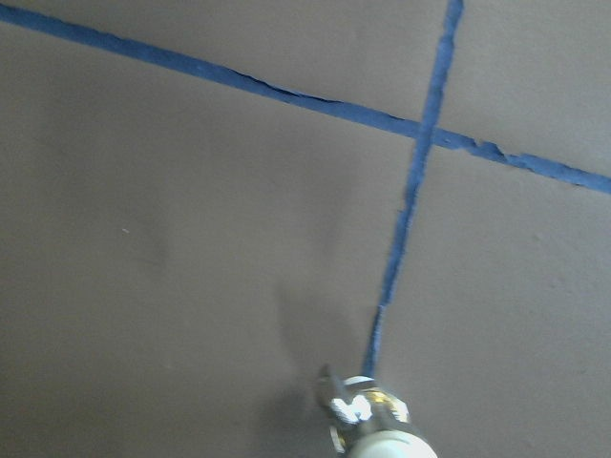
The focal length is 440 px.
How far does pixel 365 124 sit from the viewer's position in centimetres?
26.3

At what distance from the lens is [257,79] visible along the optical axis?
10.22 inches

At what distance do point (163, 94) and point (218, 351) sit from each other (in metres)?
0.153

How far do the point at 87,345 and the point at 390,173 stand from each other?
20.5 cm

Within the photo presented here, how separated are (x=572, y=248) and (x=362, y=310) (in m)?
0.134

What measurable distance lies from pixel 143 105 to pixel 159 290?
10.8 centimetres

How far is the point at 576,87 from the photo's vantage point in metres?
0.268

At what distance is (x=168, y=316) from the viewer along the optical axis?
0.261 metres

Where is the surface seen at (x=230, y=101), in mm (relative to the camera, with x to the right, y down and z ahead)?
(-44, -76, 259)

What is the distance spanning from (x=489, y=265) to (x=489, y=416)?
0.093 metres

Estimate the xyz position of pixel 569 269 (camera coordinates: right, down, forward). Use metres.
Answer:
(0.161, 0.023, 0.271)

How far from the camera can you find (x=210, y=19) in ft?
0.844

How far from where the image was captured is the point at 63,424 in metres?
0.260

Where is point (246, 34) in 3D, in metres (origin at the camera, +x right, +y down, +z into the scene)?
(-0.034, -0.115, 0.258)

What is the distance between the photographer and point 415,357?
0.268 m

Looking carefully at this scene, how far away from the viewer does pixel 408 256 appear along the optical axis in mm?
266

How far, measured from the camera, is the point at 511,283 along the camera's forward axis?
0.884ft

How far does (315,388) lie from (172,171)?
15.4cm
